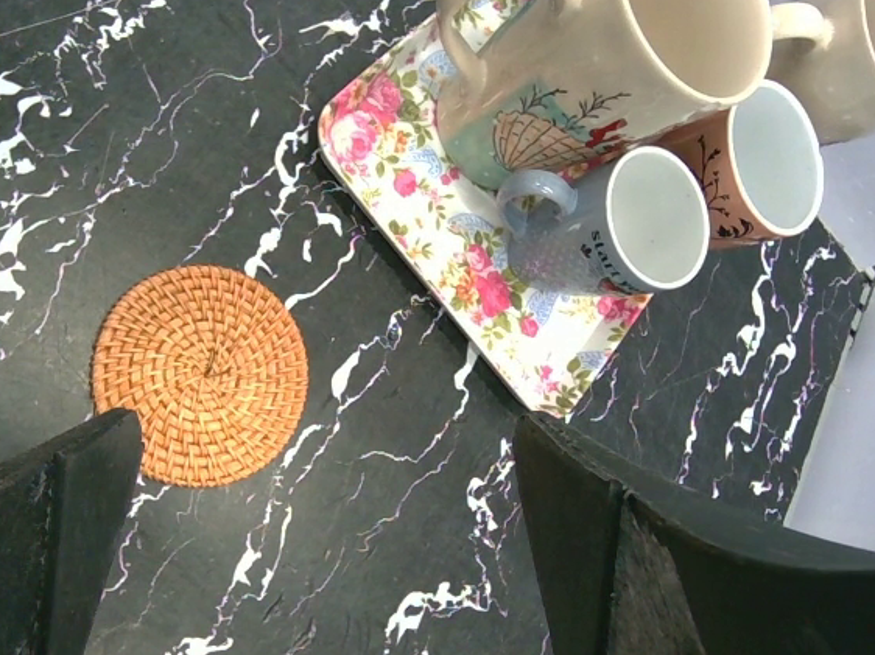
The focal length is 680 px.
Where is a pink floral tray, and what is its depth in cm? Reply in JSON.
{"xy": [547, 336], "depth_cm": 39.5}
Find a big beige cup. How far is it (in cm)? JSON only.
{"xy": [863, 33], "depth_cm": 32.6}
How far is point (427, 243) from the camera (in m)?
0.364
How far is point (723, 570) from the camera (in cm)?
6.7
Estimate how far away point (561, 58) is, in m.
0.278
